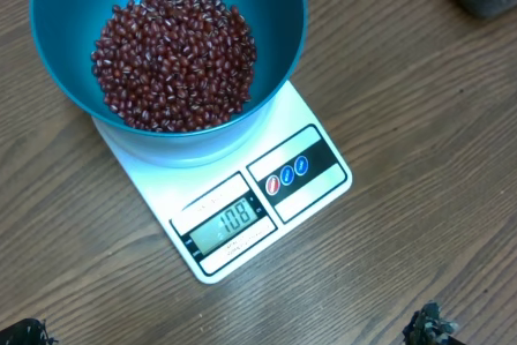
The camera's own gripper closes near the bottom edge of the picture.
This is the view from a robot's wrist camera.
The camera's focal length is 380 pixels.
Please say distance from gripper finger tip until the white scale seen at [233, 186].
approx 20.5 centimetres
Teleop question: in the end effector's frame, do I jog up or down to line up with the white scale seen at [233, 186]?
For pointing at the white scale seen at [233, 186], the required vertical shift in the gripper's frame is down.
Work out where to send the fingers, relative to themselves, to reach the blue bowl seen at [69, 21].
Head 10.9 centimetres left, 7.5 centimetres up and 20.9 centimetres forward.
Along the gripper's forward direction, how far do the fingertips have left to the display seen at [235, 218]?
Approximately 19.0 centimetres.
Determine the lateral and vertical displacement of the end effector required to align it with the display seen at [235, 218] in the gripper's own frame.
The alignment correction needed for the display seen at [235, 218] in the gripper's frame is 0.4 centimetres right and 6.5 centimetres down.
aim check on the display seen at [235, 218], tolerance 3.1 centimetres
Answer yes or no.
no
